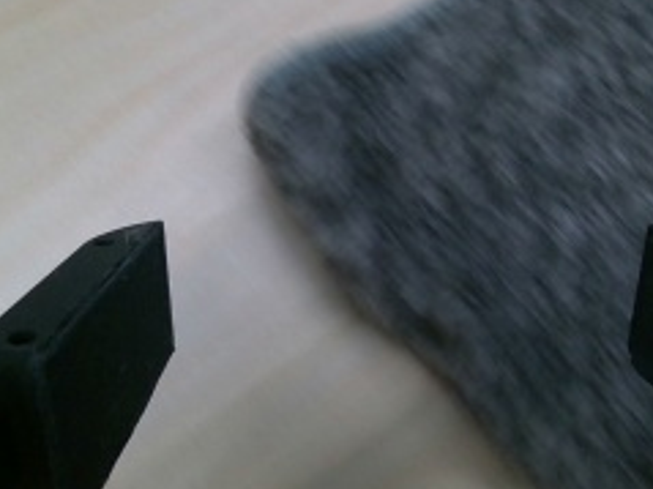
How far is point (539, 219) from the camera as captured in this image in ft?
0.47

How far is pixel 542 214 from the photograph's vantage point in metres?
0.14

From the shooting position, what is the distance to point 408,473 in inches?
5.00

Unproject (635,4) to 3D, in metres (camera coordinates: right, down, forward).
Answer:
(0.091, -0.071, 0.168)

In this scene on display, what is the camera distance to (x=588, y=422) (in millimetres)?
127

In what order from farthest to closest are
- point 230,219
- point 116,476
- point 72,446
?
point 230,219 > point 116,476 > point 72,446

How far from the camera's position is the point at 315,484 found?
0.414 ft

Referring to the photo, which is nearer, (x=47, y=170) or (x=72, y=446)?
(x=72, y=446)

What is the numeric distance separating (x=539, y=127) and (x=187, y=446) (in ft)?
0.38

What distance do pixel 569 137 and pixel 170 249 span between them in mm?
106

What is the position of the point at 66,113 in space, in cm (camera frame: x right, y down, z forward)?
(-6.9, -3.5, 15.9)

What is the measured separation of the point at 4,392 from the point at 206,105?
0.11m

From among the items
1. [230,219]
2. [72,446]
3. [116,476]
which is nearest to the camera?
[72,446]

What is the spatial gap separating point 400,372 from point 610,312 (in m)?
0.05

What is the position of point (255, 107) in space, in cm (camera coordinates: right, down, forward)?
(-1.8, -3.5, 15.3)

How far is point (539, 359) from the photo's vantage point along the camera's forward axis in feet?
0.43

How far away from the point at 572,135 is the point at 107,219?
0.12 m

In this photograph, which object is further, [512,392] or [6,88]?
[6,88]

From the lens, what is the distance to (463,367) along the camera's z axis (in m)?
0.13

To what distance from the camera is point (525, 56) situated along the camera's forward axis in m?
0.16

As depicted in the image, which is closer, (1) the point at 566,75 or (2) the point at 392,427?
(2) the point at 392,427

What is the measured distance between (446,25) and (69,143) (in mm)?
108

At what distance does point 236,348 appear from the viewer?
13.7cm
